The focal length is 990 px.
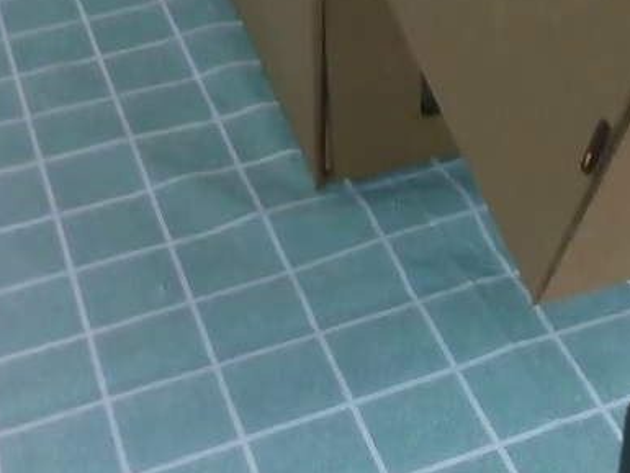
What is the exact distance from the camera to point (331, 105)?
0.46 m

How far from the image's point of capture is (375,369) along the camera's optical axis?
425 millimetres

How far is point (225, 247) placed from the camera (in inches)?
18.76

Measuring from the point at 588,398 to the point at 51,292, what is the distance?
245 mm

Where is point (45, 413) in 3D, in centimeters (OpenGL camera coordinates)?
(-11.3, -7.4, -41.8)

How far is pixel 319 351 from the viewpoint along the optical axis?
433mm

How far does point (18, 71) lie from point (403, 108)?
0.781 feet

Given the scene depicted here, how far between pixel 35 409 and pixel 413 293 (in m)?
0.17

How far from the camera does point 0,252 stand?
482 mm

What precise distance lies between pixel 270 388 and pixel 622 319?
0.16 meters

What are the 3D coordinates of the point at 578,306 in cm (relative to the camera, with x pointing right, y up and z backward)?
(11.7, -3.1, -44.2)

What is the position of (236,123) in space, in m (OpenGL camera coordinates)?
(-0.042, 0.061, -0.537)

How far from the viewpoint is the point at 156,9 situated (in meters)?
0.61

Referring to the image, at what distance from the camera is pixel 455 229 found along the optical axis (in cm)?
47.7

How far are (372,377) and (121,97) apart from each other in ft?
0.76

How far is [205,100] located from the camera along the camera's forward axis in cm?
55.1

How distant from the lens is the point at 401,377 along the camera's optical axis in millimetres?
422

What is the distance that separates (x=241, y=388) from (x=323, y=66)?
14.5cm
